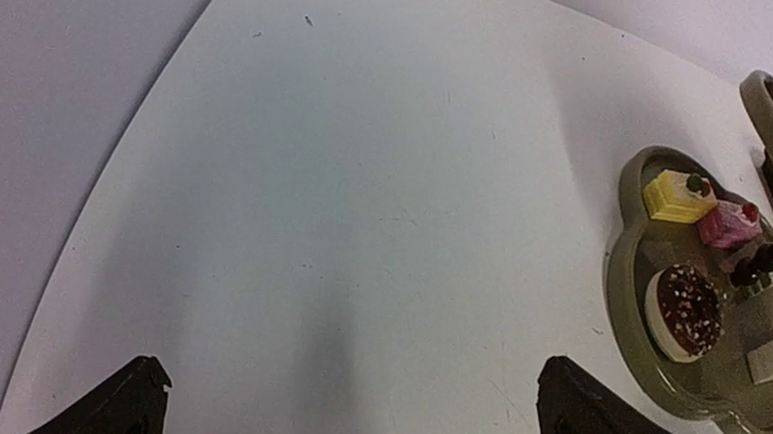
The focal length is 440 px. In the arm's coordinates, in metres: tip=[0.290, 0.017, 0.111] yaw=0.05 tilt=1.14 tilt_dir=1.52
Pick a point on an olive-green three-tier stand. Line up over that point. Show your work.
Olive-green three-tier stand: pixel (621, 292)
Going straight down, the gripper lands at: (303, 427)
Offset right in the image ~ 0.199 m
Offset up in the image ~ 0.072 m
Image right, in the arm's axes = (cos(yaw), sin(yaw)) = (cos(0.05), sin(0.05)) = (0.999, 0.050)
Image up, in the arm's axes = (-sin(yaw), cos(yaw)) = (-0.050, 0.999)
Move = offset right * image right + offset up * image up = 0.199 * (0.999, 0.050) + 0.072 * (-0.050, 0.999) = (0.195, 0.082) m
Target = tip + move = (0.290, 0.017) + (0.195, 0.082) = (0.485, 0.099) m
Length of the move = sqrt(0.195**2 + 0.082**2) = 0.212 m
Lined up before the move (within 0.02 m)? 0.212 >= 0.02, so no
